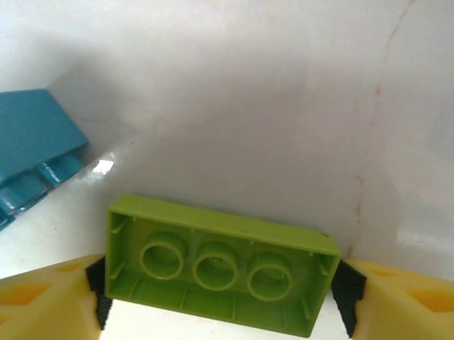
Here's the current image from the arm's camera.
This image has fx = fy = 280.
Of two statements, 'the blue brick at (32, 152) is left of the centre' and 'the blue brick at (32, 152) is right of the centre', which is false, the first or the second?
the second

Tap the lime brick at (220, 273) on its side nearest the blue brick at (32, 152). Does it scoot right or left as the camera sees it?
right

